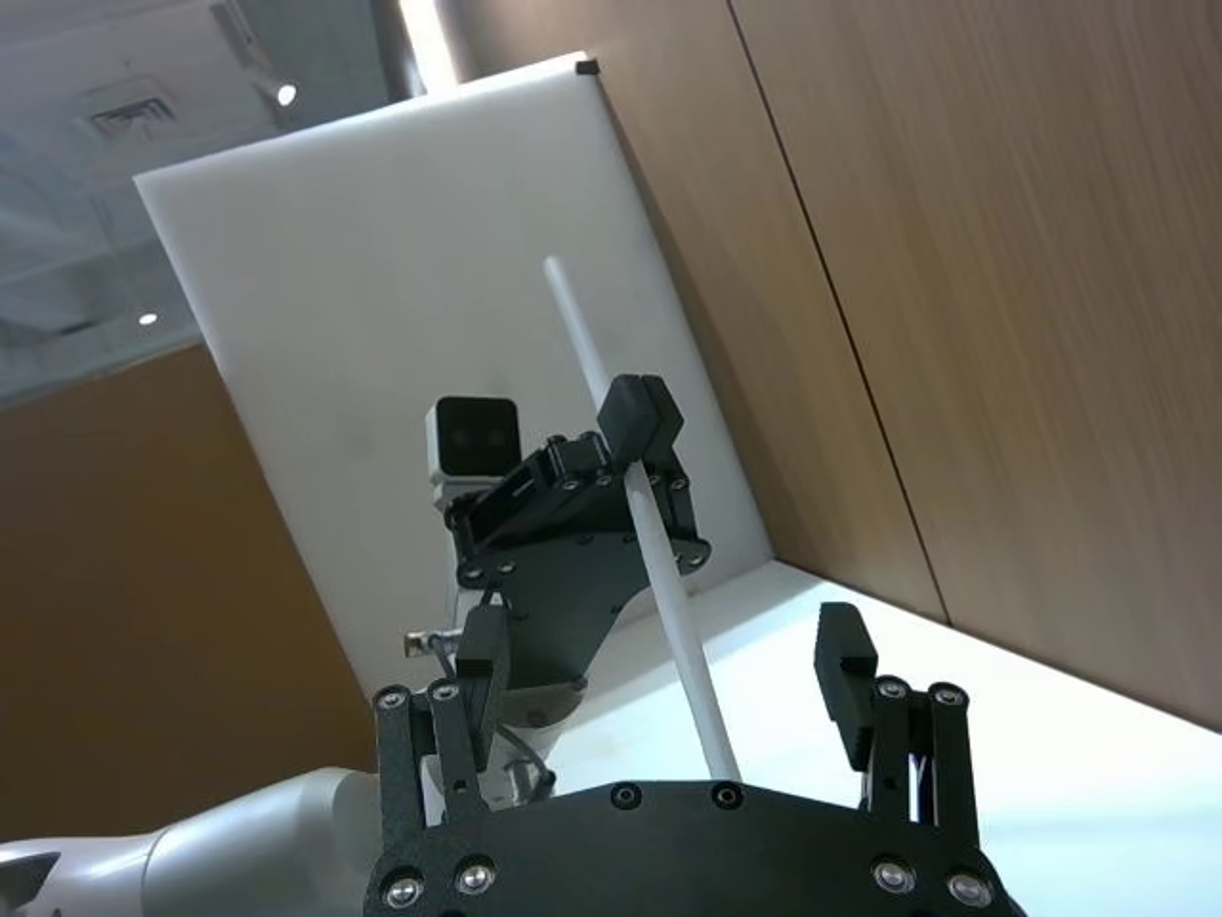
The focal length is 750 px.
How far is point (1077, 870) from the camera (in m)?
0.363
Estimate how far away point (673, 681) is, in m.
0.759
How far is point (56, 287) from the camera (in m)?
3.447
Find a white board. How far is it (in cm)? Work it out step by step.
Pixel: (358, 256)
Opposite edges: (254, 445), (672, 289)
Size in pixels = sqrt((672 - 254)^2 + (445 - 289)^2) = 446 px
Physical size: about 52.9 cm
Distance from the camera = focal length * physical size / size in pixels = 750 * 52.9 / 446 = 89.0 cm
